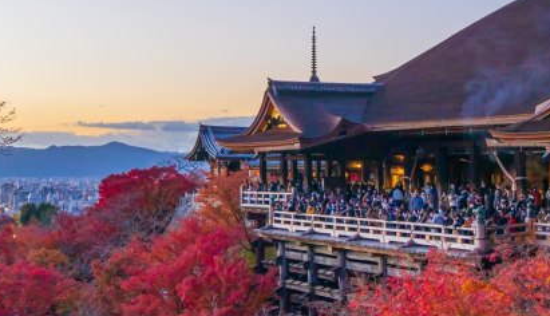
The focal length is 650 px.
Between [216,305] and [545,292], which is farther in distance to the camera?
[216,305]

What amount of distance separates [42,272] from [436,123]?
44.8 ft

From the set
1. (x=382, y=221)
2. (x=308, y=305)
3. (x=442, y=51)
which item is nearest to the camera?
(x=382, y=221)

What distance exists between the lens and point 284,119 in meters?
25.7

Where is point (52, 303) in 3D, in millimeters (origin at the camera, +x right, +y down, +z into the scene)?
(-7460, 4854, 21632)

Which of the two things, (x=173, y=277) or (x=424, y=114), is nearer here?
(x=173, y=277)

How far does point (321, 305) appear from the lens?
68.4ft

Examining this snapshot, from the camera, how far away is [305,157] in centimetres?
2624

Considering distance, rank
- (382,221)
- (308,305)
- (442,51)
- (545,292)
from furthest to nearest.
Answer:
(442,51) > (308,305) > (382,221) > (545,292)

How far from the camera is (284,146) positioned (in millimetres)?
24573

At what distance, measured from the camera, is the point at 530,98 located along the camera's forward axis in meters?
20.3

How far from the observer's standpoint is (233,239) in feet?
80.2

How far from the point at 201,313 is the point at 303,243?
4.67m

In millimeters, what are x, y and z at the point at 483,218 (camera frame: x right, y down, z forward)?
(4670, 1348, 15293)

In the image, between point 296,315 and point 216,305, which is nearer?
point 216,305

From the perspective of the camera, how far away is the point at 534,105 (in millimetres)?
19853

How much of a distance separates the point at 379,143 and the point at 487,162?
4060mm

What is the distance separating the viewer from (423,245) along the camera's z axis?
55.7 feet

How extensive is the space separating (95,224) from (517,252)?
22785 millimetres

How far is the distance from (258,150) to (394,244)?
10.3 metres

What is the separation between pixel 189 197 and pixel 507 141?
77.0 feet

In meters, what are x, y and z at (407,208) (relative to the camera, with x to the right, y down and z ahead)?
(4.08, 1.54, 20.92)

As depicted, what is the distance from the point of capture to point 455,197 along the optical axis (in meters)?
18.9
